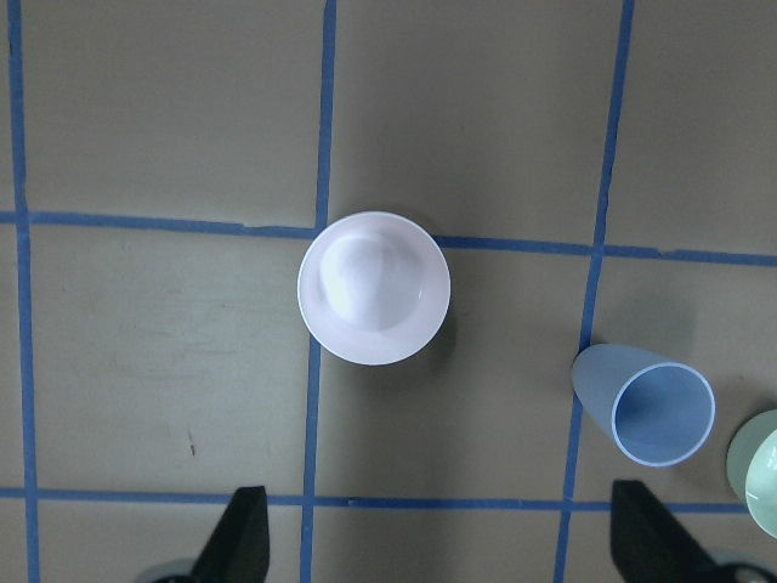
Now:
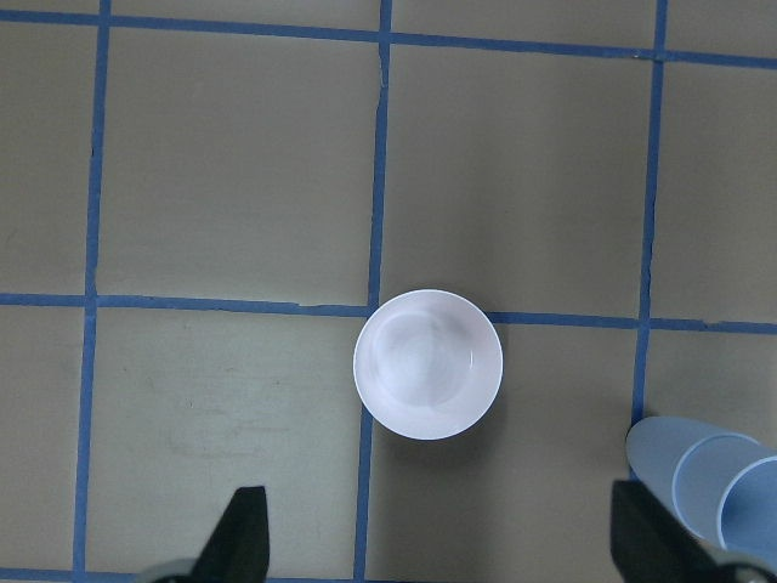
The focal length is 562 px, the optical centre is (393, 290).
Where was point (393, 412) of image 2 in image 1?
[341, 337]
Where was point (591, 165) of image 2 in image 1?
[554, 82]
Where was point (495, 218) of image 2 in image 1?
[451, 137]
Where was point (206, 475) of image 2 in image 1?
[154, 396]
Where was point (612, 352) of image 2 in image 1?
[564, 279]
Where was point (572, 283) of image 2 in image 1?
[527, 208]
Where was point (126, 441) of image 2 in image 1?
[70, 362]
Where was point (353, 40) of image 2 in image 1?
out of view
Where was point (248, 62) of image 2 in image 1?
out of view
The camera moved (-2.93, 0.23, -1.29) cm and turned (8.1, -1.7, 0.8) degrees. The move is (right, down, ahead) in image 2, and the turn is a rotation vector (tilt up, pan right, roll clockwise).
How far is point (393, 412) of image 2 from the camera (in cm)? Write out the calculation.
Match in image 1: (341, 337)
Lens distortion: small
Corrected for the turn = (341, 337) rotated by (-8.1, 1.7, -0.8) degrees = (358, 419)
Disparity in x = 358 - 393 = -35 px
Pixels from centre = 358 - 393 = -35 px
Depth = (focal length · move right - pixels from centre · move ahead) / disparity = (562 · (-2.93) - (-35) · (-1.29)) / (-35) = (-1646.66 - 45.15) / (-35) = -1691.81 / (-35) = 48.3 cm
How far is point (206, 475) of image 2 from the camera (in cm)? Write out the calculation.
Match in image 1: (154, 396)
Lens distortion: small
Corrected for the turn = (154, 396) rotated by (-8.1, 1.7, -0.8) degrees = (167, 483)
Disparity in x = 167 - 206 = -39 px
Pixels from centre = 167 - 393 = -226 px
Depth = (focal length · move right - pixels from centre · move ahead) / disparity = (562 · (-2.93) - (-226) · (-1.29)) / (-39) = (-1646.66 - 291.54) / (-39) = -1938.2 / (-39) = 49.7 cm
